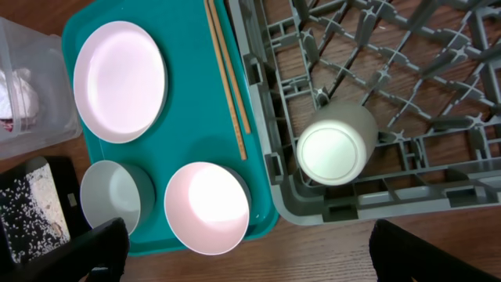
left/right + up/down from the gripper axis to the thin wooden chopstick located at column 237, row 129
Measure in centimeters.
1.6 centimeters left / 5.9 centimeters down.
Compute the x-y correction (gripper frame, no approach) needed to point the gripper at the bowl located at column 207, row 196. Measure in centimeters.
5.9 centimeters left / 15.3 centimeters down.
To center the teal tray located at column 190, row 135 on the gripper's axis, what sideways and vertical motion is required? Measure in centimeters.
8.7 centimeters left / 7.9 centimeters down.
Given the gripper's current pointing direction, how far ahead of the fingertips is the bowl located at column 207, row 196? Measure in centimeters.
About 22.5 centimeters.
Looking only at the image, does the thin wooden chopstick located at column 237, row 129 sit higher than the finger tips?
Yes.
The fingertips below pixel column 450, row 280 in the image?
No.
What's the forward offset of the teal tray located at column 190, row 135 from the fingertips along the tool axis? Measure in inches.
About 10.7 inches.
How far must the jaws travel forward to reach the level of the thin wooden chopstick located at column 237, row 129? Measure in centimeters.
About 24.6 centimeters.
